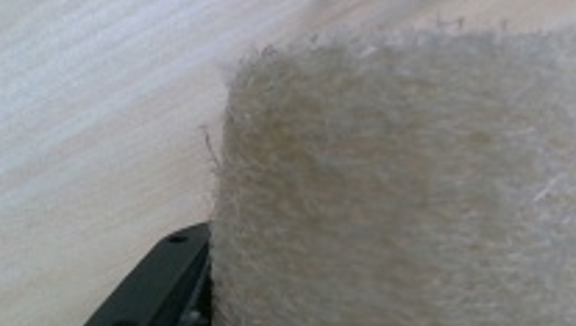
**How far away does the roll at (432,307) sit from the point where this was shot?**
2.6 inches

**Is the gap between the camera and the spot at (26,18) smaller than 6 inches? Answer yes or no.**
No

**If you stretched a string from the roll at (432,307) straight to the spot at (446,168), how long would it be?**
0.6 inches

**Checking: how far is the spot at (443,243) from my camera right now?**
2.6 inches

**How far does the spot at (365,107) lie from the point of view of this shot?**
2.7 inches

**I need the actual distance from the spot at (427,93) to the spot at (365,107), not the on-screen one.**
0.3 inches

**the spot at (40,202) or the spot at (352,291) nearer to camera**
The spot at (352,291)

